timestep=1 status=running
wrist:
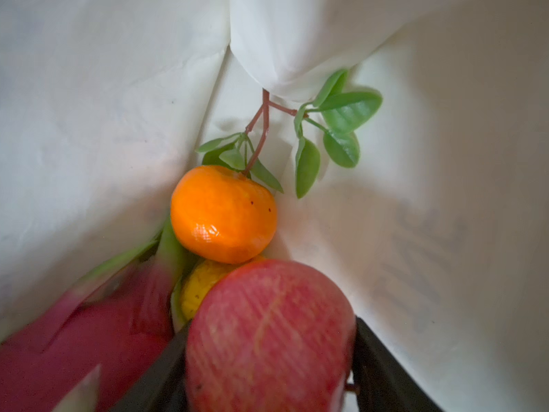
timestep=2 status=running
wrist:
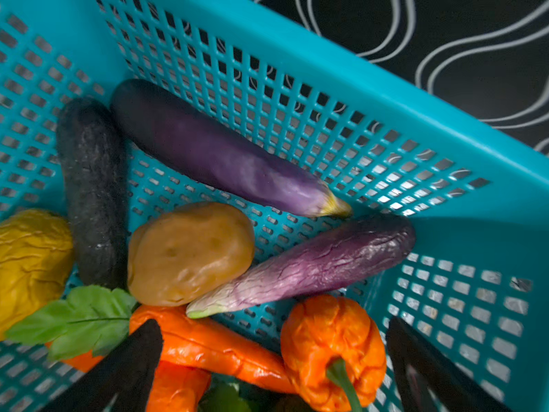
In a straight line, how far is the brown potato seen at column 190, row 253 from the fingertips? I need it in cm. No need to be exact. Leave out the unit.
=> 7
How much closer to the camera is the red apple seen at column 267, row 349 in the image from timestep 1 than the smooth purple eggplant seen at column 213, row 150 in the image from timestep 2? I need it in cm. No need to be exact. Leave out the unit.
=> 10
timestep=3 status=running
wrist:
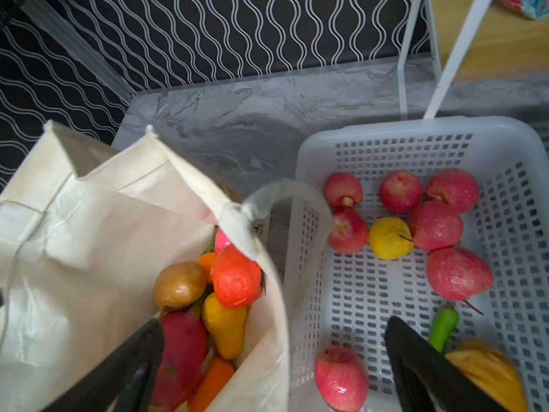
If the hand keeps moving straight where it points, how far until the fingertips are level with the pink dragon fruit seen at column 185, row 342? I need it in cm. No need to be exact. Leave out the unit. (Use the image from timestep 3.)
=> 12
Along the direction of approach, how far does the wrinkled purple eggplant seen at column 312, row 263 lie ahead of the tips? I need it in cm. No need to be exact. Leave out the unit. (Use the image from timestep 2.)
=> 7
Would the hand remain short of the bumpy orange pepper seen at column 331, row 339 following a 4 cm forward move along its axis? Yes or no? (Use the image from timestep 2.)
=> No.
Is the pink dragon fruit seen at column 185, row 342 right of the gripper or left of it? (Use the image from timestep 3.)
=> left
